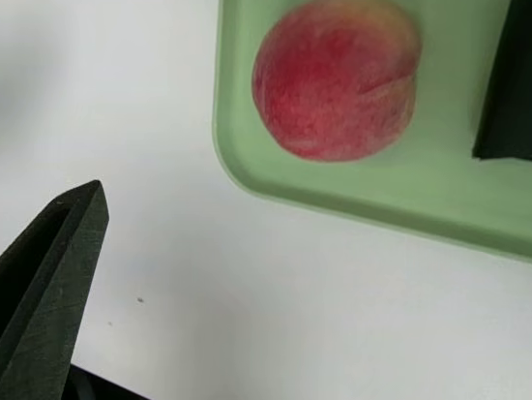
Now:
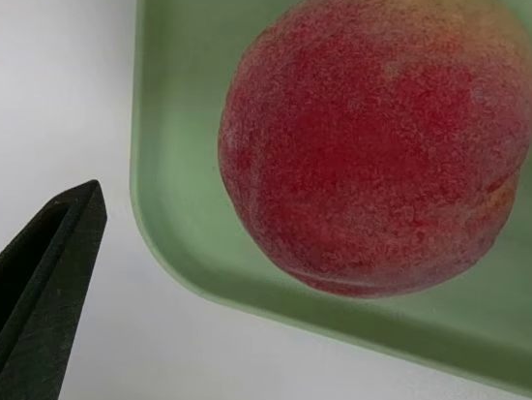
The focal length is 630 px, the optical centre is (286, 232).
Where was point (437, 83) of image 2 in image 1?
[339, 37]
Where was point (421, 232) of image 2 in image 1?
[333, 104]
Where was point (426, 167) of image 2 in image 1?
[331, 72]
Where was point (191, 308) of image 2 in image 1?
[247, 208]
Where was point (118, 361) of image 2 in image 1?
[203, 250]
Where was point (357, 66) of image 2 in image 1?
[305, 32]
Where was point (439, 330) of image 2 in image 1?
[390, 206]
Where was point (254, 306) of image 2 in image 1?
[282, 197]
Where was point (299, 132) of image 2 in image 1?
[280, 63]
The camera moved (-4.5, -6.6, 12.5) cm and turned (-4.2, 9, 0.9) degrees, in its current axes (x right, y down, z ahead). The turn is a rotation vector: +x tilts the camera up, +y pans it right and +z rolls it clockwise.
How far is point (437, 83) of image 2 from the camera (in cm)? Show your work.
In image 1: (339, 37)
Lens distortion: small
With the camera's turn undone = (339, 37) rotated by (4.2, -9, -0.9) degrees = (236, -15)
Parallax in x = 236 − 437 = -201 px
Pixels from centre = 236 − 286 = -50 px
Depth = (focal length × move right − pixels from centre × move ahead) ÷ parallax = (630 × (-4.5) − (-50) × 12.5) ÷ (-201) = (-2835 − (-625)) ÷ (-201) = -2210 ÷ (-201) = 11.0 cm
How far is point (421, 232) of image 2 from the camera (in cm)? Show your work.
In image 1: (333, 104)
Lens distortion: small
With the camera's turn undone = (333, 104) rotated by (4.2, -9, -0.9) degrees = (231, 55)
Parallax in x = 231 − 421 = -190 px
Pixels from centre = 231 − 286 = -55 px
Depth = (focal length × move right − pixels from centre × move ahead) ÷ parallax = (630 × (-4.5) − (-55) × 12.5) ÷ (-190) = (-2835 − (-687.5)) ÷ (-190) = -2147.5 ÷ (-190) = 11.3 cm
